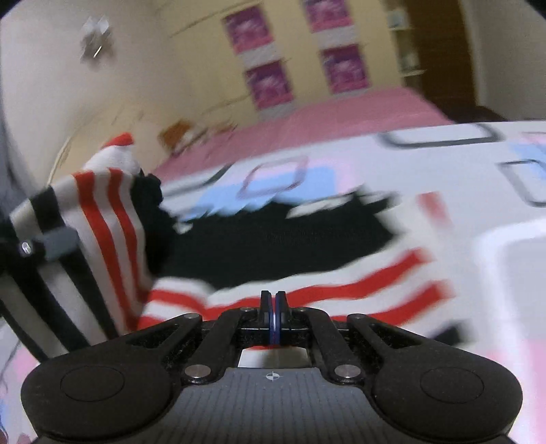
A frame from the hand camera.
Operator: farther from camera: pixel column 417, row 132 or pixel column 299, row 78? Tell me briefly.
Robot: Pixel column 299, row 78.
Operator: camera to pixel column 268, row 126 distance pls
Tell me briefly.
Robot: 5.7ft.
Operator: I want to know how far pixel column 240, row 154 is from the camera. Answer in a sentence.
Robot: Its depth is about 4.9ft.
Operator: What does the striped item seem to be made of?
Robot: It seems to be made of soft fabric.
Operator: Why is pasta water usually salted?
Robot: Salting the water seasons the pasta as it cooks.
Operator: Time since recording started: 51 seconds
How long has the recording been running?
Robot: The recording has been running for 51 seconds.
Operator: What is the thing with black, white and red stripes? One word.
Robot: Blanket
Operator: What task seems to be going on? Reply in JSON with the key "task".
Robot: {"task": "making the bed"}
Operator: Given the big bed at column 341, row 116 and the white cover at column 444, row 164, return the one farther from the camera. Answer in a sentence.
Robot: The more distant is the big bed.
